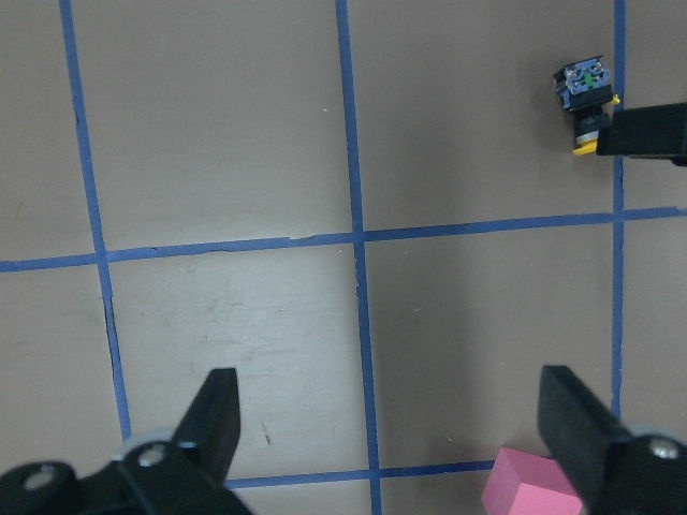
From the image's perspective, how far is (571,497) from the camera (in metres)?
0.433

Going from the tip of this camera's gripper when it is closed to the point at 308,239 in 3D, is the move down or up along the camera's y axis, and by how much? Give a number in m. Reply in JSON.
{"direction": "up", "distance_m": 0.054}

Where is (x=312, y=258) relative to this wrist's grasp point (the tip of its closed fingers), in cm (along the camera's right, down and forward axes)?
(-4.8, -3.7, 30.6)

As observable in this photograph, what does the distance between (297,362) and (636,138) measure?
0.333m

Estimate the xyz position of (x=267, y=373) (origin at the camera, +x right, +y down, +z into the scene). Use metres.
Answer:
(-0.081, 0.113, 0.481)

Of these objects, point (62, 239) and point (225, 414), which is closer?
point (225, 414)

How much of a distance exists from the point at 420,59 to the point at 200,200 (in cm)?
23.3

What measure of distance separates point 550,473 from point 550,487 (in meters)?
0.027

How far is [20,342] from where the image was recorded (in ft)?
1.561

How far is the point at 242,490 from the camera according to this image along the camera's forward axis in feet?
1.638

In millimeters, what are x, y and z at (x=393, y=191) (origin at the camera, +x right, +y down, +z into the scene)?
(37, -59, 456)

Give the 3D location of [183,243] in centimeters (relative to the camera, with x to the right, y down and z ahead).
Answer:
(-15.6, -1.2, 46.3)

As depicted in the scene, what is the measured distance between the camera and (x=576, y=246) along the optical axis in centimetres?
46.4

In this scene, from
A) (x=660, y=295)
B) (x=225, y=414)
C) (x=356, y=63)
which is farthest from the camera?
(x=660, y=295)

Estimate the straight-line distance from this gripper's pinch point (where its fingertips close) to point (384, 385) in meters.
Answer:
0.336

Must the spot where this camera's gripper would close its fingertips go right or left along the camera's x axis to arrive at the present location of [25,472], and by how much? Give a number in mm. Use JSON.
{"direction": "left", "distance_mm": 72}

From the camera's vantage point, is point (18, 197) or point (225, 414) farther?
point (18, 197)

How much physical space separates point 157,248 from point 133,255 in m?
0.023

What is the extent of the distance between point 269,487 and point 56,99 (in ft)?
1.362

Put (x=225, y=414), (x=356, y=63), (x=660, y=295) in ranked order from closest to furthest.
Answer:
(x=225, y=414) → (x=356, y=63) → (x=660, y=295)

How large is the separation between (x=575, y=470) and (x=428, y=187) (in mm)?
355

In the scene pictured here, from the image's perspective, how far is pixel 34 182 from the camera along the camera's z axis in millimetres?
454

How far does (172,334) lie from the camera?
1.560 feet

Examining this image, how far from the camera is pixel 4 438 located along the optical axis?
19.28 inches

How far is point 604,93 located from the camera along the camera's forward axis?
1.364ft

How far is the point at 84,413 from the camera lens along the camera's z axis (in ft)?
1.596
